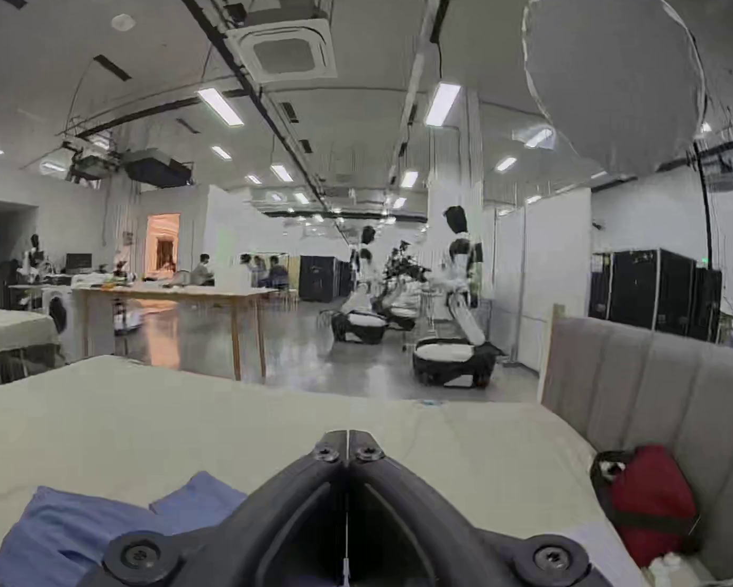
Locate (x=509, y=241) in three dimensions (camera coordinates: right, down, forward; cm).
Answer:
(175.4, -63.9, 338.8)

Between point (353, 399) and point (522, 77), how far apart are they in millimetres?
6634

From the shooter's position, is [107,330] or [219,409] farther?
[107,330]

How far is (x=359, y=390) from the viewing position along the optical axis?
228.7 centimetres

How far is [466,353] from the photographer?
233.3 cm

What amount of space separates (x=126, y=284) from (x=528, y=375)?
3898mm

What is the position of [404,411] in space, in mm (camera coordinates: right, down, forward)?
(127, 383, 922)

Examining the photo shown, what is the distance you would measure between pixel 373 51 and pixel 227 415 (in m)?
6.070

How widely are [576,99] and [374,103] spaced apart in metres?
6.654

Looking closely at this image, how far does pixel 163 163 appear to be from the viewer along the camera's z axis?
17.357 feet

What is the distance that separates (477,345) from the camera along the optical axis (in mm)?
2430

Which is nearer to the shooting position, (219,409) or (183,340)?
(219,409)

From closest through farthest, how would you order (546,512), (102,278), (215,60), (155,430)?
(546,512)
(155,430)
(102,278)
(215,60)

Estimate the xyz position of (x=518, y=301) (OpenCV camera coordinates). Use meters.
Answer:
(1.726, 0.073, 3.128)

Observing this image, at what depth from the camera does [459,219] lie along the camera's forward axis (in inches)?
97.75

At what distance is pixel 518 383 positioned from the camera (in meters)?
2.475

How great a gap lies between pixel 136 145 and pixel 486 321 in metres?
8.768

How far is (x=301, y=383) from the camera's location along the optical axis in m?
2.378

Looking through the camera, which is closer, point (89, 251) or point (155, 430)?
point (155, 430)

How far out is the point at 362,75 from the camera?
5206 mm

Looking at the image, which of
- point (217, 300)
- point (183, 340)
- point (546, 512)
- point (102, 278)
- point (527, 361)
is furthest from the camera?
point (183, 340)

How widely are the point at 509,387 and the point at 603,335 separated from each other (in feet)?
6.554

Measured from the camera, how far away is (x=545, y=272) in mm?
2638
